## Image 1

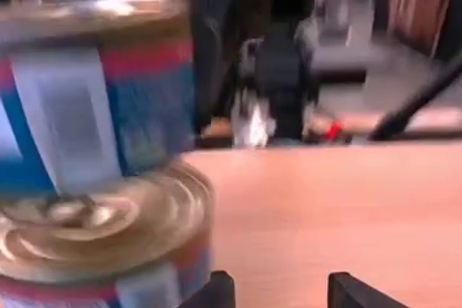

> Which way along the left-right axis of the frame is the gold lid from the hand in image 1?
Left
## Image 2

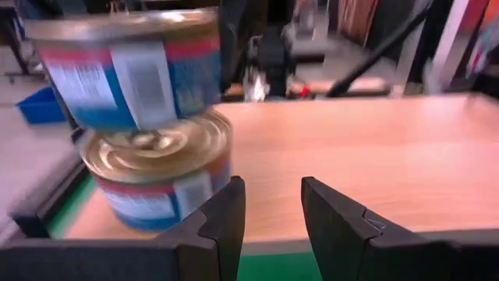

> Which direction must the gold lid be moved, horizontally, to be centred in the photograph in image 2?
Right
